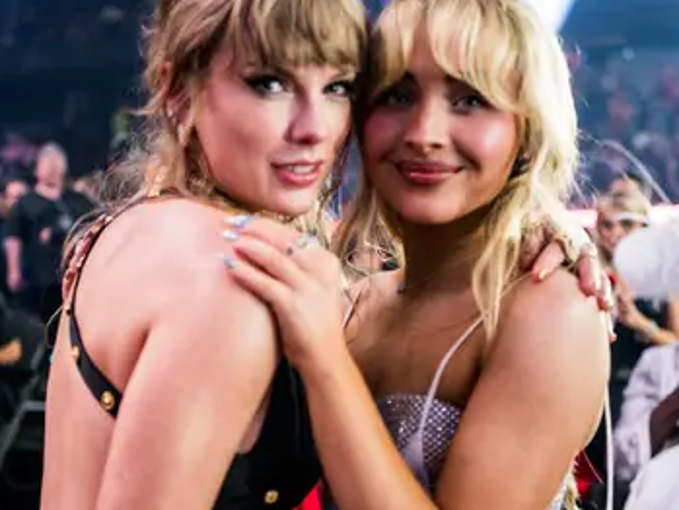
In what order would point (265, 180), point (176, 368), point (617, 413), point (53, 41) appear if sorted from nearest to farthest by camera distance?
point (176, 368) → point (265, 180) → point (617, 413) → point (53, 41)

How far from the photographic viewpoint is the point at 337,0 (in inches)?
56.7

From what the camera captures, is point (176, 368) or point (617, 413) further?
point (617, 413)

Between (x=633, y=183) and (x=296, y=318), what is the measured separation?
16.3ft

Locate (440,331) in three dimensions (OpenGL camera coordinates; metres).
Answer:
(0.11, -0.08, -1.64)

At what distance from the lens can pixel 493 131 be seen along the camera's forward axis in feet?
5.20

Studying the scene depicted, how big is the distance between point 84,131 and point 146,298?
1537 centimetres

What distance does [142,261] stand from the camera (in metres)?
1.29

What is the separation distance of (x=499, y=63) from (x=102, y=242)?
0.47 meters

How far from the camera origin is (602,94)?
12.4m

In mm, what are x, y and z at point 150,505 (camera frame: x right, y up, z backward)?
(-149, -197, -1178)

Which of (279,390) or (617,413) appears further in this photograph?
(617,413)

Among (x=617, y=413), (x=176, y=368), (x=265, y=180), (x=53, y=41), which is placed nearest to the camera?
(x=176, y=368)

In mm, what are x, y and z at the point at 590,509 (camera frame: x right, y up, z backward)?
(384, -388, -2289)

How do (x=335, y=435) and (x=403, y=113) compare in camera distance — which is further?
(x=403, y=113)

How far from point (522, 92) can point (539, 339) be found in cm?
27

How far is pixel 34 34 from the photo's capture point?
54.0 feet

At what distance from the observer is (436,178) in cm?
159

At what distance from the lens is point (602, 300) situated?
1.57 meters

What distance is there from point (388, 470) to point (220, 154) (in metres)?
0.34

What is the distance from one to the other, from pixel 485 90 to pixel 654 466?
2967 millimetres

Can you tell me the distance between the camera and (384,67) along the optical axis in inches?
61.1

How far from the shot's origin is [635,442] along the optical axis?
456cm
